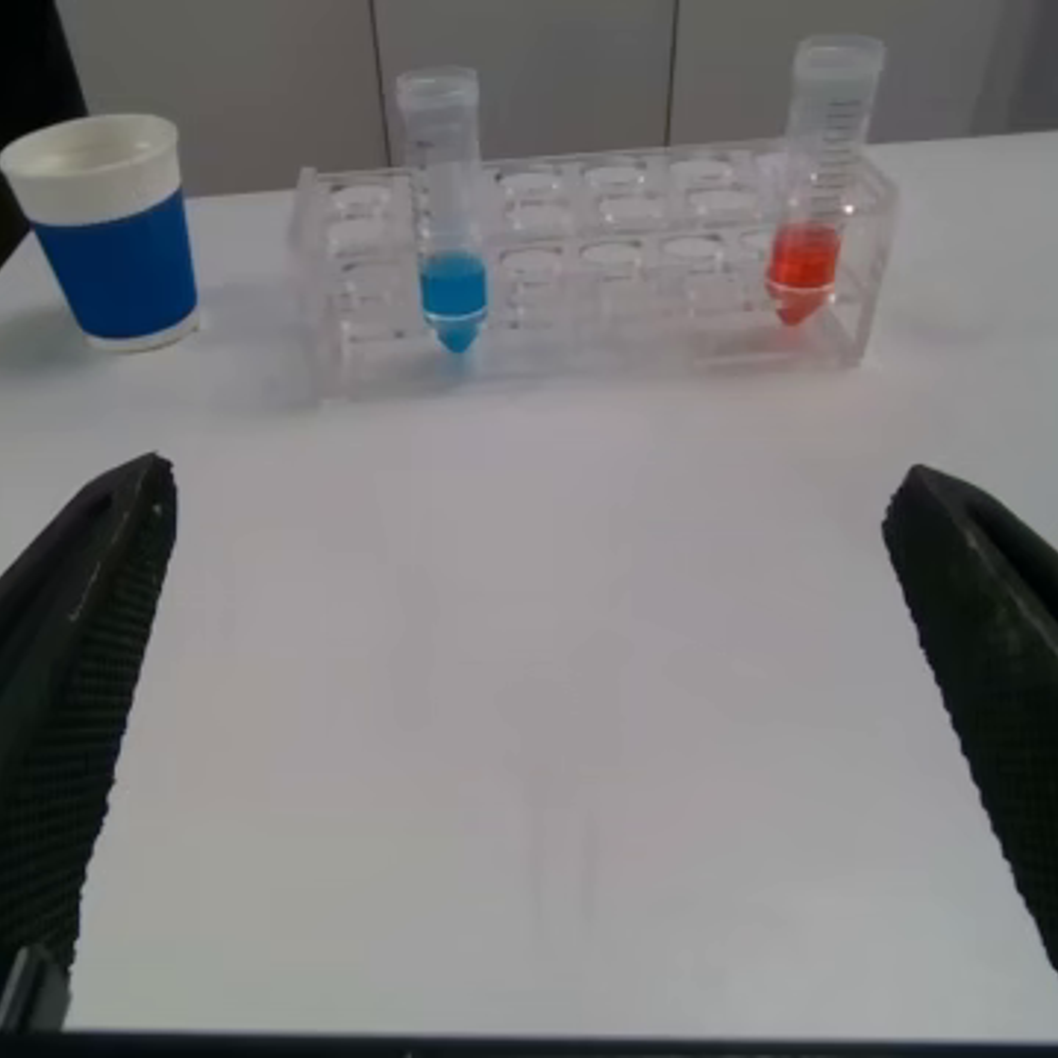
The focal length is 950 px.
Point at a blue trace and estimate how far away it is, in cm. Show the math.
Position in the image: (454, 289)
Edge pixels: (454, 251), (454, 351)
Span in pixels = 351 − 251 = 100 px
Actual span ≈ 4.2 cm
Distance = focal length × actual span ÷ span in pixels = 950 × 4.2 ÷ 100 = 39.9 cm
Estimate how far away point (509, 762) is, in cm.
26.9
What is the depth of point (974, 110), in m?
1.056
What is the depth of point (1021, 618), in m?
0.090
